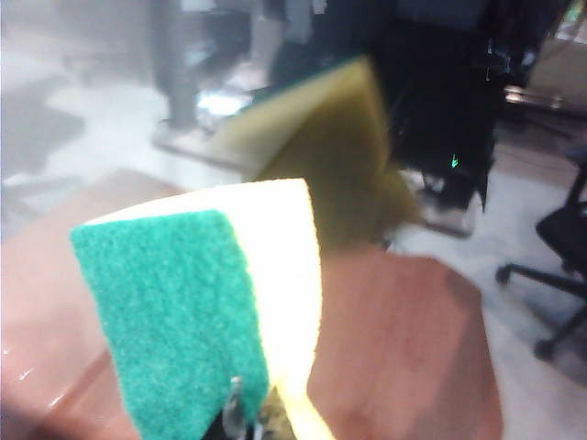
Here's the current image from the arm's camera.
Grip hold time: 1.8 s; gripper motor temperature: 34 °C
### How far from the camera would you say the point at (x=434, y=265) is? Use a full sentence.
Along the camera's viewing axis, the point at (x=434, y=265) is 74.0 cm out.

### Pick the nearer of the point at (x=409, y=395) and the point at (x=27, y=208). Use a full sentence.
The point at (x=409, y=395) and the point at (x=27, y=208) differ in depth, and the closer of them is the point at (x=409, y=395).

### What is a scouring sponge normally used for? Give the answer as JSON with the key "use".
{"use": "scrubbing and cleaning dishes or surfaces"}

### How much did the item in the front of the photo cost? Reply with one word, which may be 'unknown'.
Unknown

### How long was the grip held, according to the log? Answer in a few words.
1.8 s

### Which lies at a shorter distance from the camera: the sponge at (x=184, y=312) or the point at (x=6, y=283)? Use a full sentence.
Of the sponge at (x=184, y=312) and the point at (x=6, y=283), the lower depth value goes to the sponge at (x=184, y=312).

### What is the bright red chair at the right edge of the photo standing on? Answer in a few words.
The chair is black, on a pale floor.

